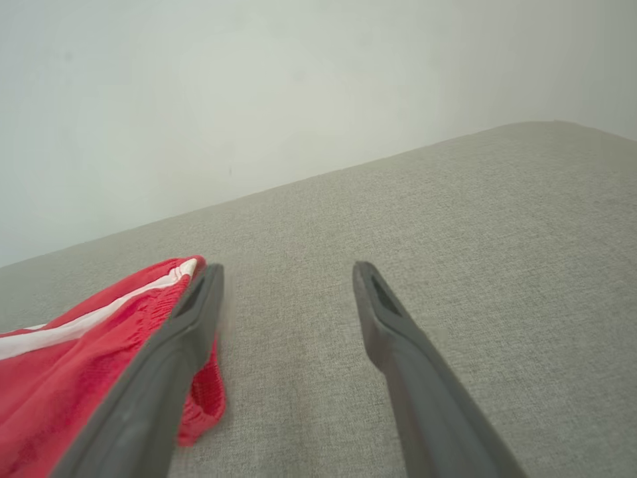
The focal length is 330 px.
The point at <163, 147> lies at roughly 24.2 in from the camera.
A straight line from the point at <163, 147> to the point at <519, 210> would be 23.3 in long.
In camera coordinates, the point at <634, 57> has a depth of 23.0 in.
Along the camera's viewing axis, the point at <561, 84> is 23.7 in out.
